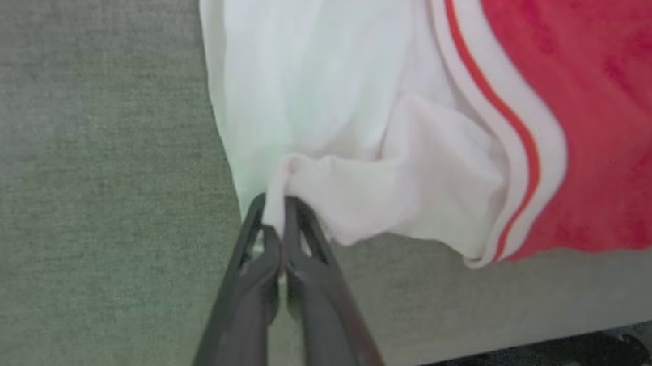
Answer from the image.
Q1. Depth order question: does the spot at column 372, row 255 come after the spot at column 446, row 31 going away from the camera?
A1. yep

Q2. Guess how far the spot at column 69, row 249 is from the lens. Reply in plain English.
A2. Seen from the camera, the spot at column 69, row 249 lies at a depth of 11.4 centimeters.

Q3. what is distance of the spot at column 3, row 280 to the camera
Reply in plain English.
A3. The distance between the lens and the spot at column 3, row 280 is 11.1 centimeters.

